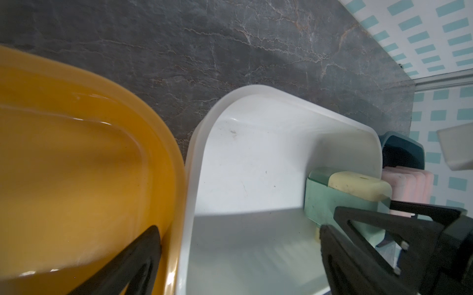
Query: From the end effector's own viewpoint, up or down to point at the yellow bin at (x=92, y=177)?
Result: up
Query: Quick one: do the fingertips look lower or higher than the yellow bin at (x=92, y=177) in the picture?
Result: lower
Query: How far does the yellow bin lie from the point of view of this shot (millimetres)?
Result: ~114 mm
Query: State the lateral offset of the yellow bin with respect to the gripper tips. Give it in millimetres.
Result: left by 101 mm
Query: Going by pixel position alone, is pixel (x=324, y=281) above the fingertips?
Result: no
